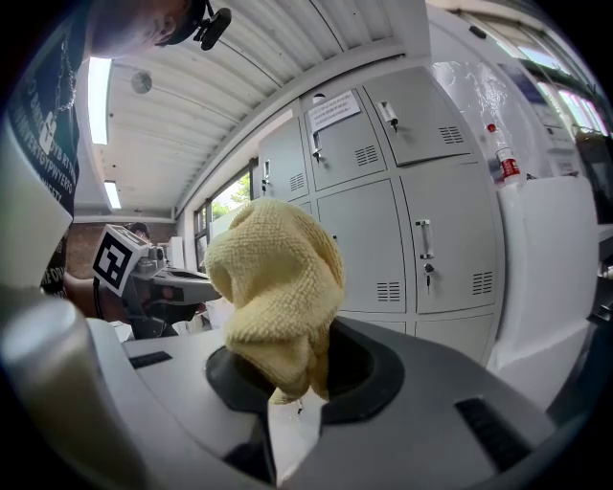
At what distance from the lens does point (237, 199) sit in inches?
89.45

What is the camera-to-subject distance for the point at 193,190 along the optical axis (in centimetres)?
254.3

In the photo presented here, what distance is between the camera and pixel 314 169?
54.2cm

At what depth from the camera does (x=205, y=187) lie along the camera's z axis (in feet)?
7.728

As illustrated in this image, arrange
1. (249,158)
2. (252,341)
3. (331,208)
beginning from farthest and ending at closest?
(249,158)
(331,208)
(252,341)

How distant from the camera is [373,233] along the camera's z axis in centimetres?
43.3

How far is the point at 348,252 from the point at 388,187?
0.248m

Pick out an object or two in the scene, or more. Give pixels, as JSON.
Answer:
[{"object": "bunched yellow cloth", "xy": [279, 286]}]

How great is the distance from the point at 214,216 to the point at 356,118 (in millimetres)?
3271

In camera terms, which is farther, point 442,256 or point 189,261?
point 189,261

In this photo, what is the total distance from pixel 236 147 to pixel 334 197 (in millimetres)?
2000

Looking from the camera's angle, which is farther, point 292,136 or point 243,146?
point 243,146

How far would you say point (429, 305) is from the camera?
1.099 ft

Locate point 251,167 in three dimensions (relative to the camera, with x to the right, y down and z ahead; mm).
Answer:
(-831, -1120, 1886)

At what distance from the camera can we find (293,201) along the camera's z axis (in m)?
0.600

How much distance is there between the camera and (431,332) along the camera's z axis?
324 millimetres

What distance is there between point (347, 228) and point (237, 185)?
8.077ft

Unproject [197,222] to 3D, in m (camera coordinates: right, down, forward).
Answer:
(-3.065, -0.584, 3.417)
